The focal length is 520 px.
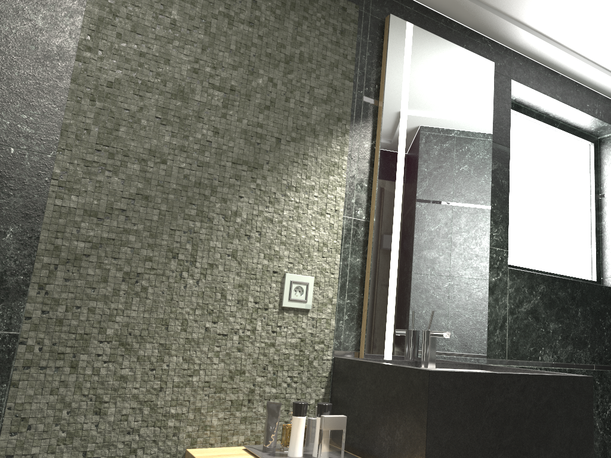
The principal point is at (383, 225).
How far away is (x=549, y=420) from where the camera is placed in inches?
72.1

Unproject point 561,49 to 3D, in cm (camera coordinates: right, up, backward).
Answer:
(101, 99, -295)

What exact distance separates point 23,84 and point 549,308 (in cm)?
252

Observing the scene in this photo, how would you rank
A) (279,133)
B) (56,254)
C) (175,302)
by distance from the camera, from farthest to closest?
1. (279,133)
2. (175,302)
3. (56,254)

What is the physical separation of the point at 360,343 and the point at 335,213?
55 centimetres

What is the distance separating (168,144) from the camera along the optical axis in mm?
1851

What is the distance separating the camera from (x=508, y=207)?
277 centimetres

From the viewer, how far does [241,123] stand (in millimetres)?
2012

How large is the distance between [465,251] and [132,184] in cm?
146

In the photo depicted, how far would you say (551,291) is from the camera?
2.86 meters

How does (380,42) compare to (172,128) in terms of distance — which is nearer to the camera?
(172,128)

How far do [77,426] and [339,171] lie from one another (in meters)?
1.29

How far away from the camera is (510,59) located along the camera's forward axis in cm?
295

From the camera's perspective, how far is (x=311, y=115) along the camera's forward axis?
218cm

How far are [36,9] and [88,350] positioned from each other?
1.11 metres

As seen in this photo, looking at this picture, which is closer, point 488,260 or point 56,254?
point 56,254

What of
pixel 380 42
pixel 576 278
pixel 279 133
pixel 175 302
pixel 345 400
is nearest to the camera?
pixel 175 302

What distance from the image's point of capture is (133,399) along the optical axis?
5.50 ft

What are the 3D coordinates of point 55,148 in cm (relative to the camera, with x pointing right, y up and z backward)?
(-105, 24, -166)

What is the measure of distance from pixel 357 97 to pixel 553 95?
1.40 metres

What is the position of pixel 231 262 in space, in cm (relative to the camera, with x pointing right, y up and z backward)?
(-56, -14, -191)

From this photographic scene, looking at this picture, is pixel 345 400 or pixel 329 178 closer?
pixel 345 400

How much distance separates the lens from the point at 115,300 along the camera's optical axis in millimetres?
1688
